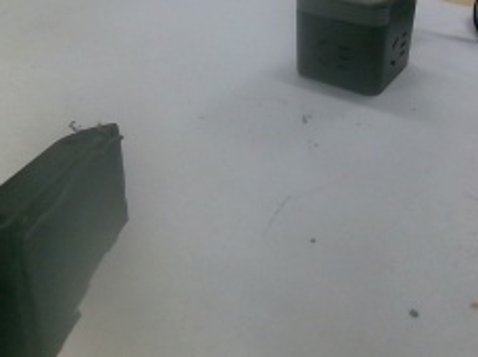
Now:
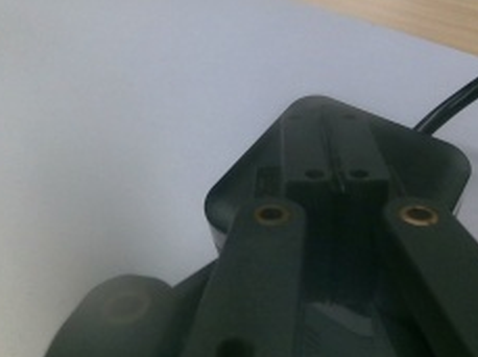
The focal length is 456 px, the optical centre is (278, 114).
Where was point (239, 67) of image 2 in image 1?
[283, 1]
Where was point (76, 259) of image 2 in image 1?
[202, 65]
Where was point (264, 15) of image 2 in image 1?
out of view
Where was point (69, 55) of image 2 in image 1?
out of view
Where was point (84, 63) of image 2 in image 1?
out of view
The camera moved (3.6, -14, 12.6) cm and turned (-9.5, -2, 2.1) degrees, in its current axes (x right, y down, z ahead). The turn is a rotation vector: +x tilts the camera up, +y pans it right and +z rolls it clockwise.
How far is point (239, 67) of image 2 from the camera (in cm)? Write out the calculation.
Same point in image 1: (283, 1)
Lens distortion: small
Corrected for the turn = (283, 1) rotated by (9.5, 2, -2.1) degrees = (294, -84)
Parallax in y = -84 - 67 = -151 px
Pixels from centre = -84 - 114 = -198 px
Depth = (focal length × move down - pixels from centre × move ahead) / parallax = (456 × (-14) - (-198) × 12.6) / (-151) = (-6384 - (-2494.8)) / (-151) = -3889.2 / (-151) = 25.8 cm
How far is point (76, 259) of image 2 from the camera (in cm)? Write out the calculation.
Same point in image 1: (202, 65)
Lens distortion: small
Corrected for the turn = (202, 65) rotated by (9.5, 2, -2.1) degrees = (213, -10)
Parallax in y = -10 - 259 = -269 px
Pixels from centre = -10 - 114 = -124 px
Depth = (focal length × move down - pixels from centre × move ahead) / parallax = (456 × (-14) - (-124) × 12.6) / (-269) = (-6384 - (-1562.4)) / (-269) = -4821.6 / (-269) = 17.9 cm
